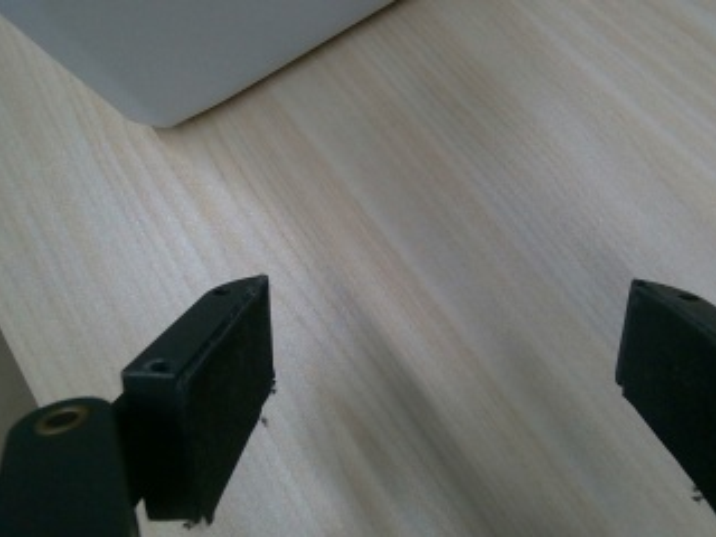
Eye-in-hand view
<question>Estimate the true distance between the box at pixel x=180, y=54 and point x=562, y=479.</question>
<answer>15.0 cm</answer>
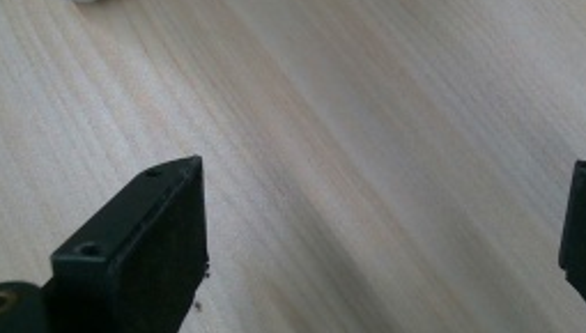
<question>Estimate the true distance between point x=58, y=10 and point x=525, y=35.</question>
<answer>14.3 cm</answer>
